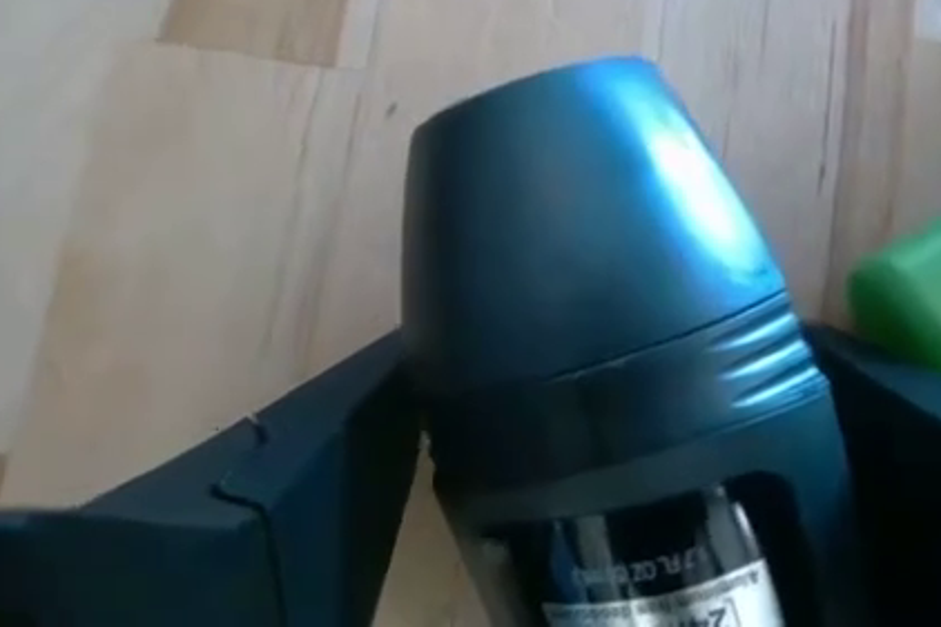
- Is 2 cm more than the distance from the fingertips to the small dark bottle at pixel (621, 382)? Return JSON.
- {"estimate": false}
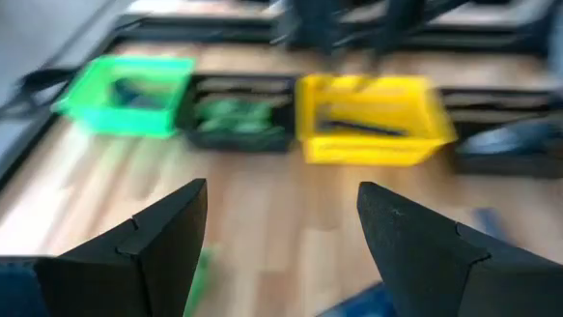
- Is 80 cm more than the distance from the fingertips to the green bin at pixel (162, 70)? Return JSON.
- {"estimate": true}
